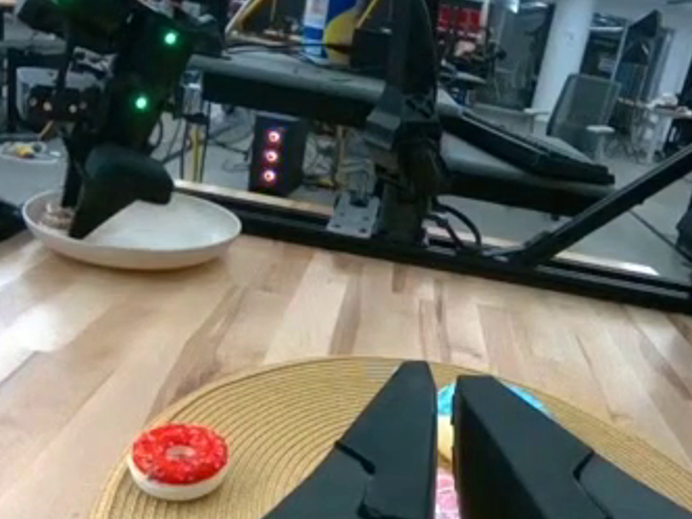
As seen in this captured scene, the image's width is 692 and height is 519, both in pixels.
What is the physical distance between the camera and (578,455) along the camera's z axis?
71mm

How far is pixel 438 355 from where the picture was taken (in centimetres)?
52.0

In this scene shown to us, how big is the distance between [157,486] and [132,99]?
335 millimetres

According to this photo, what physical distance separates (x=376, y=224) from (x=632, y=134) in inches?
140.49

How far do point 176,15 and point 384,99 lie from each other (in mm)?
241

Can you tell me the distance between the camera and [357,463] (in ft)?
0.230

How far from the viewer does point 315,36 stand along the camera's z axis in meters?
1.379

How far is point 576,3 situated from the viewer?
403.3 centimetres

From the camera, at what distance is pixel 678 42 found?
394.2cm

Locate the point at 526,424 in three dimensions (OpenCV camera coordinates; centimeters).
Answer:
(2.2, 2.0, 8.0)

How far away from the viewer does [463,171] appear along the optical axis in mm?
755

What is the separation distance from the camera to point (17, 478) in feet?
1.116

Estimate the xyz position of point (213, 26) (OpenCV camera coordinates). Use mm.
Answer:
(-107, -190, 560)

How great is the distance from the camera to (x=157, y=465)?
329 millimetres

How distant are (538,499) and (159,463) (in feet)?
0.972

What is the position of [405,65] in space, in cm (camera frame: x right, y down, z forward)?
(6.1, -19.4, 68.0)
